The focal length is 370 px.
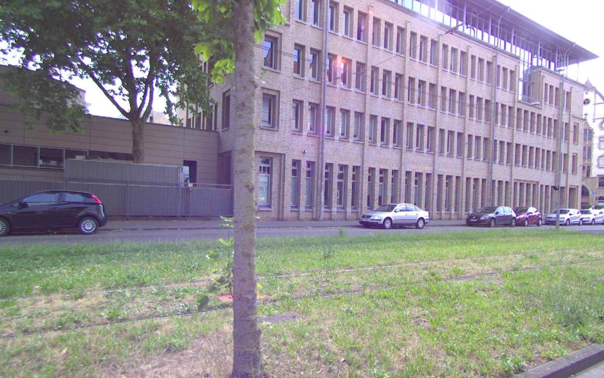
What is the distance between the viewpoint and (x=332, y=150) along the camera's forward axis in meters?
24.2

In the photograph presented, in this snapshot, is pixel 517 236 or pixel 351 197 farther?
pixel 351 197

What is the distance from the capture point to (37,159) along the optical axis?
22.0 meters

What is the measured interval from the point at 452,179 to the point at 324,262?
87.0 feet

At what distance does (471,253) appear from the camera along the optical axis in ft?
33.7

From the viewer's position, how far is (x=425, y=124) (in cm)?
2982

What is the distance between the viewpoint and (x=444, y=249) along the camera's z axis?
10238mm

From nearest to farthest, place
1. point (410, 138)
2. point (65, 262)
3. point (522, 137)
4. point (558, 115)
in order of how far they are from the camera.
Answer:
point (65, 262) < point (410, 138) < point (522, 137) < point (558, 115)

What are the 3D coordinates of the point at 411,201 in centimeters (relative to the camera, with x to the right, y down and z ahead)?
(833, 96, 2838)

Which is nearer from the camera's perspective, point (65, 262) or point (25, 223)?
point (65, 262)

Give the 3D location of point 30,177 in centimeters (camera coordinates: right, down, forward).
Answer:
(-1344, -54, 1775)

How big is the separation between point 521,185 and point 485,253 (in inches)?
1261

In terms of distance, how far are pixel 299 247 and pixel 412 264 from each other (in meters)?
2.63

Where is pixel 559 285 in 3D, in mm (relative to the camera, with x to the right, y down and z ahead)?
(4438, 1613, 6466)

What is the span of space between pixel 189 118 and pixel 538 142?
3464 cm

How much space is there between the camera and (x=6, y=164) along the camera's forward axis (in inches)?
676

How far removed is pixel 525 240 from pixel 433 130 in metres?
17.2

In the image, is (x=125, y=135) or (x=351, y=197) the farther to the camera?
(x=351, y=197)

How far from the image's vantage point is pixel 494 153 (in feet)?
114

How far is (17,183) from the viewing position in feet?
49.4

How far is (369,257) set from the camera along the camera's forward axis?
848 centimetres

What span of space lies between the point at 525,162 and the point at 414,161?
16.9 metres

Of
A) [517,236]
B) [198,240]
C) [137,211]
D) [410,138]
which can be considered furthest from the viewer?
[410,138]
